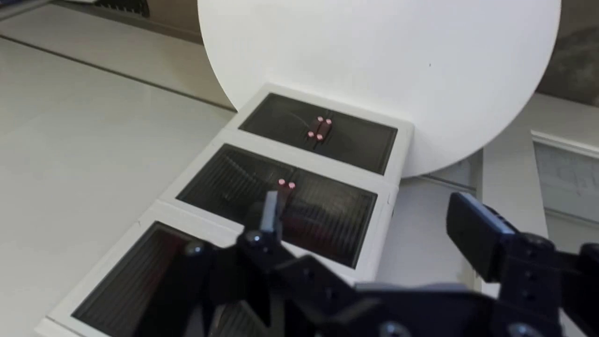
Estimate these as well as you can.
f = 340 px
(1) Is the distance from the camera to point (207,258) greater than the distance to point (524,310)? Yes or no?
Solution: Yes.
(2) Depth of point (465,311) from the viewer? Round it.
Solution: Roughly 9 cm.
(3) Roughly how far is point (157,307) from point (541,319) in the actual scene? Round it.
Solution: Around 9 cm, point to point.
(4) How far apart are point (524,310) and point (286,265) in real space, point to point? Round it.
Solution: Roughly 6 cm.
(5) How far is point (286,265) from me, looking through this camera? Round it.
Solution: About 10 cm.
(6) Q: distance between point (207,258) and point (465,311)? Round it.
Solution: Best guess: 7 cm.
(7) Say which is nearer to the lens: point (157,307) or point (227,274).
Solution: The closer one is point (157,307).
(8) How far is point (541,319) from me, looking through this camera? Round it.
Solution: Estimated at 8 cm.
